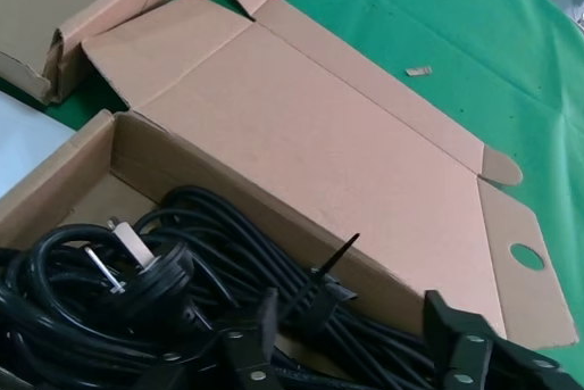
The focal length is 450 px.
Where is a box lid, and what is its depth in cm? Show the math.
Pixel: (273, 97)
Endpoints: (147, 13), (558, 284)
Size in pixels = sqrt((558 - 147)^2 + (284 - 13)^2) = 492 px
Actual size: about 32.3 cm
Depth = focal length * actual size / size in pixels = 450 * 32.3 / 492 = 29.5 cm
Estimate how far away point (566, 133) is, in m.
0.51
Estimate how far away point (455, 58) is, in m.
0.48
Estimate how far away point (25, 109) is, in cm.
23.6
